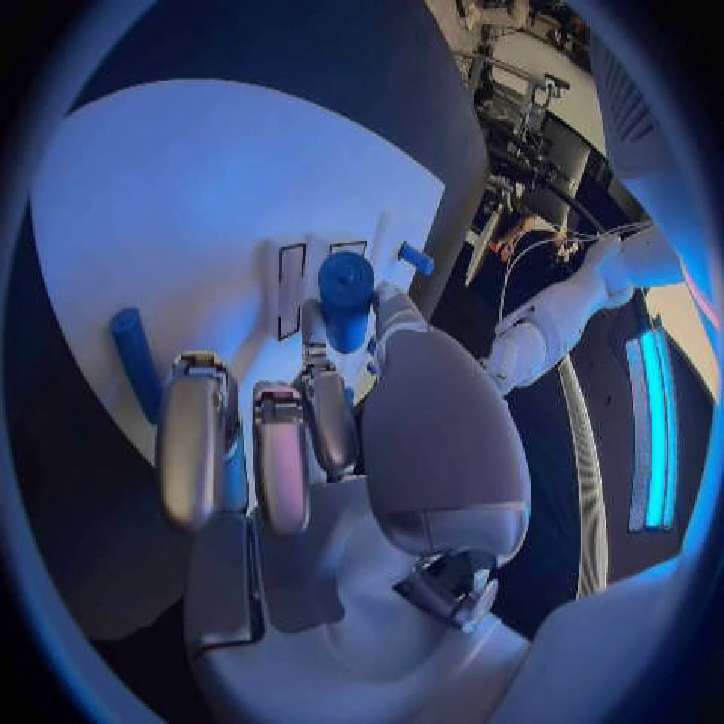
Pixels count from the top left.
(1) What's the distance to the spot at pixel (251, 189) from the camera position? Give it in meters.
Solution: Depth: 0.080 m.
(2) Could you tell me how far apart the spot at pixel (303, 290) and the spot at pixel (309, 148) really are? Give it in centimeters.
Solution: 7.2 cm or so.
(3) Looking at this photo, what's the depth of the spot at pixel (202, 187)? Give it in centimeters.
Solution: Around 6.1 cm.
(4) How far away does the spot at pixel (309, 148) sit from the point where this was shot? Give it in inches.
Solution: I'd estimate 3.6 in.
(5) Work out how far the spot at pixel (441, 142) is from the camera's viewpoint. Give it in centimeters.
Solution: It's roughly 18.5 cm from the lens.
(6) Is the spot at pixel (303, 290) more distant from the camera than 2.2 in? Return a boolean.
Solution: true
